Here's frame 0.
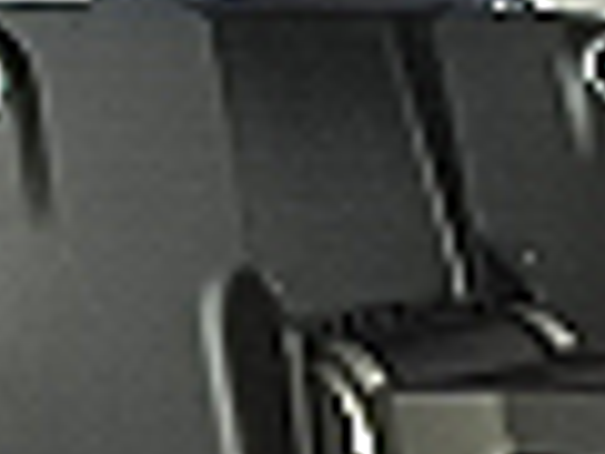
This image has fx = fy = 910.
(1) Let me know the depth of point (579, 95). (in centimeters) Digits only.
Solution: 81.0
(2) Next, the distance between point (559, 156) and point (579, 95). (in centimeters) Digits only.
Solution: 6.3
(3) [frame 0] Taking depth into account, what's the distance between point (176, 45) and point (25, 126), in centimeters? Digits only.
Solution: 12.4
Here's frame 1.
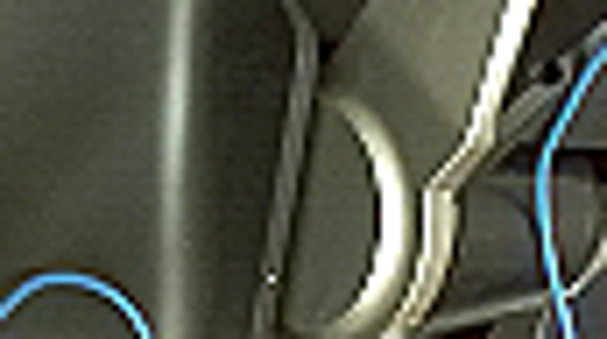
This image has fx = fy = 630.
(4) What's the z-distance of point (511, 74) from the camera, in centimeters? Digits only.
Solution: 22.0
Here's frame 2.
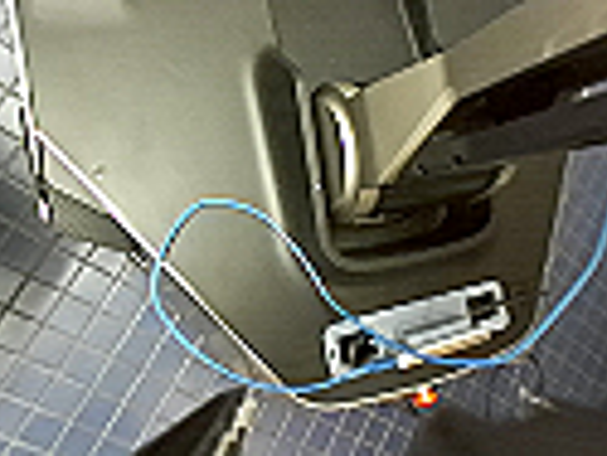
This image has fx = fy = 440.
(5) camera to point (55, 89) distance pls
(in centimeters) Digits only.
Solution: 36.0
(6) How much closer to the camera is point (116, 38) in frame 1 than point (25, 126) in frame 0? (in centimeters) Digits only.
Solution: 30.5
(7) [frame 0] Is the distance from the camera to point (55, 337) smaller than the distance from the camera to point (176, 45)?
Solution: yes
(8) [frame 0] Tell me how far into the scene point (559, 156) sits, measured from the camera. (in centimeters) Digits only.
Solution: 79.2
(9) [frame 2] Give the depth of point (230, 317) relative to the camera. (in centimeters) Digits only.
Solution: 38.3
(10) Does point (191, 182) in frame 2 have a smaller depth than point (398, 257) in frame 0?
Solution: yes
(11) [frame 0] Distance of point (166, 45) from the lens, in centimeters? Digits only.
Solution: 61.4
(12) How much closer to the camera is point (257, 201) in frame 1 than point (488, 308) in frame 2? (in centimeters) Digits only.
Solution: 21.7
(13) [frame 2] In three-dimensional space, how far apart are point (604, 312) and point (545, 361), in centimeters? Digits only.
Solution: 22.0
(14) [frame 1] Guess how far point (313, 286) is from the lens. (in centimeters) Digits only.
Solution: 26.2
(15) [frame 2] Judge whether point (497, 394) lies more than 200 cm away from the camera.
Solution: no
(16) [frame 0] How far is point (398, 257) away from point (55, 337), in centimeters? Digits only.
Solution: 28.5
